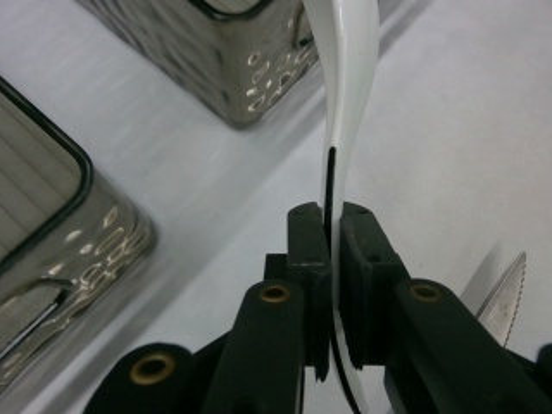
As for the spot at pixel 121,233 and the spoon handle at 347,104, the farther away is the spot at pixel 121,233.
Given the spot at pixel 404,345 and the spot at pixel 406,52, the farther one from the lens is the spot at pixel 406,52.
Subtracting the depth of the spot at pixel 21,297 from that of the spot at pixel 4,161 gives 0.068 m.
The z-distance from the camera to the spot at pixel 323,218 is 0.095 m.
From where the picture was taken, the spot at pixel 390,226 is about 0.178 m away.
